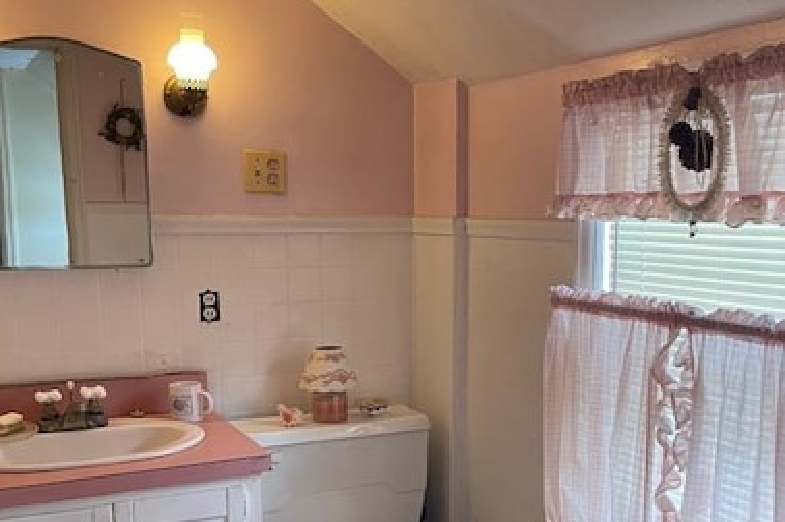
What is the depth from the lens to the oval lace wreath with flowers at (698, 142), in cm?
197.3
